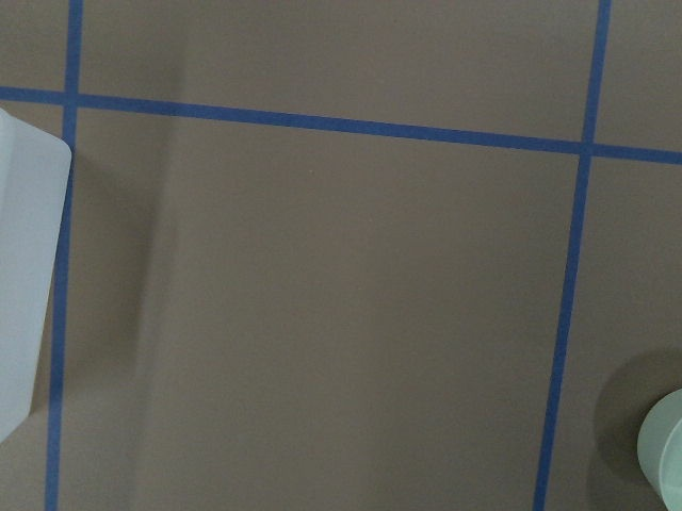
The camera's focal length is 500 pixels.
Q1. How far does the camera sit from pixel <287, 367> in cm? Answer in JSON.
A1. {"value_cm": 38.0}

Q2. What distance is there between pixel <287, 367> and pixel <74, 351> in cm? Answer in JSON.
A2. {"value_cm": 15.8}

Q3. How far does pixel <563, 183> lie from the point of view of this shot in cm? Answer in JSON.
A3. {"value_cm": 38.2}

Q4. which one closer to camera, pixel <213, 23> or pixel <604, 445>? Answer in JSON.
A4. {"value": "pixel <213, 23>"}

